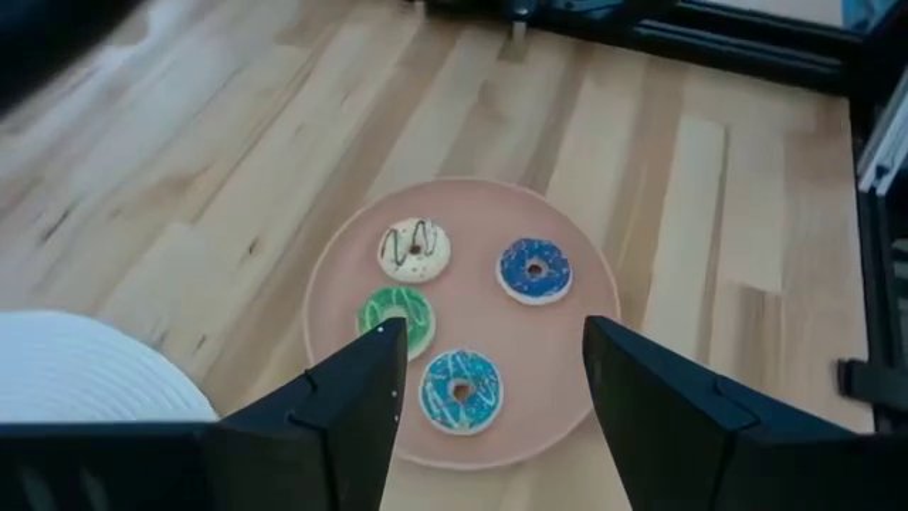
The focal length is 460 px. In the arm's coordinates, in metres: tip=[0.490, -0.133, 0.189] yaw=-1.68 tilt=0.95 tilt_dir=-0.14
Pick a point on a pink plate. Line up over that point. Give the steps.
Pink plate: at (461, 320)
Where the gripper would land: (466, 469)
Error right in the picture ≈ -0.001 m
Error up in the picture ≈ 0.092 m
Picture right, in the arm's axes = (cos(yaw), sin(yaw)) = (cos(-1.68), sin(-1.68)) = (-0.109, -0.994)
Picture up, in the arm's axes = (-sin(yaw), cos(yaw)) = (0.994, -0.109)
Move = error right × picture right + error up × picture up = -0.001 × (-0.109, -0.994) + 0.092 × (0.994, -0.109) = (0.092, -0.009) m
Goal = tip + move = (0.490, -0.133) + (0.092, -0.009) = (0.582, -0.142) m
Length of the move = √(0.092² + (-0.009)²) = 0.092 m
Already lined up (within 0.02 m)? 0.092 ≥ 0.02, so no
